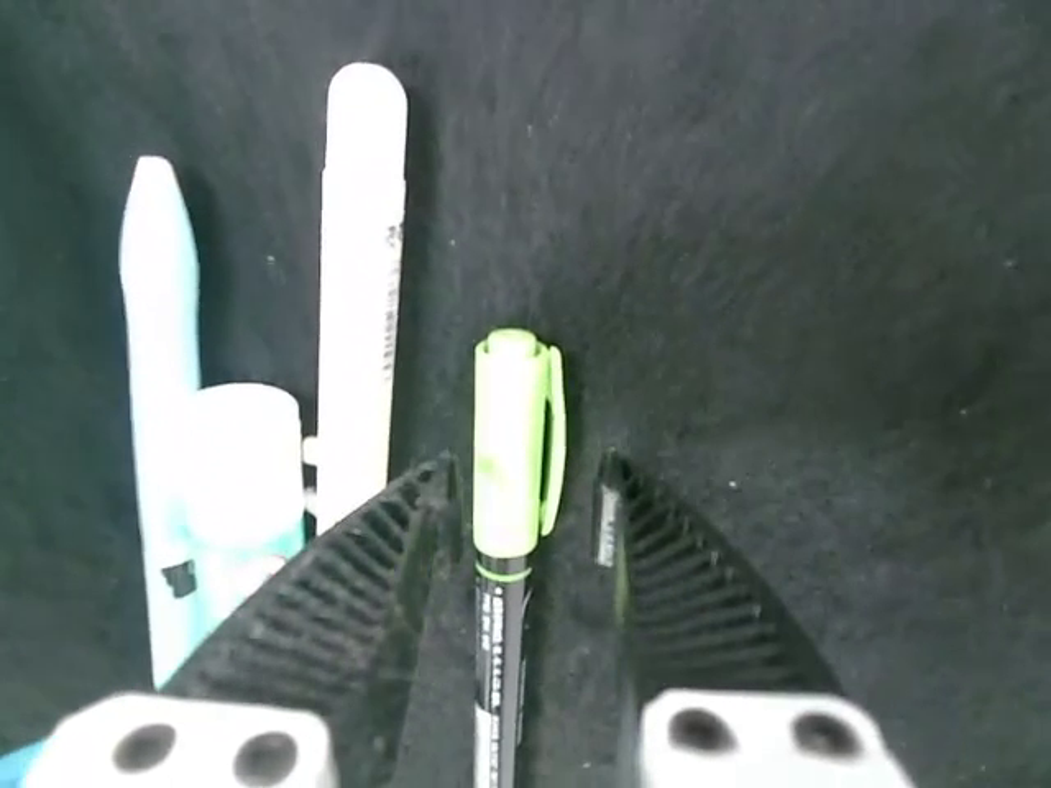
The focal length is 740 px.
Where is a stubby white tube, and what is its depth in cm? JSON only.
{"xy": [248, 462], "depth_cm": 13.0}
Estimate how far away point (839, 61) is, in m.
0.111
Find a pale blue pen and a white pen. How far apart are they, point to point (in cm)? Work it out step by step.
Pale blue pen: at (156, 314), depth ~ 12.6 cm
White pen: at (363, 247), depth ~ 11.9 cm
Offset across the image ~ 3.8 cm
Depth offset = 12.6 - 11.9 = 0.7 cm
Straight-line distance = sqrt(offset across the image**2 + depth offset**2) = sqrt(3.8**2 + 0.7**2) = 3.9 cm
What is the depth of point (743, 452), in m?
0.138
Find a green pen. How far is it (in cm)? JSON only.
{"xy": [518, 434], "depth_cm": 12.5}
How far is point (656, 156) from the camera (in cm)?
11.8
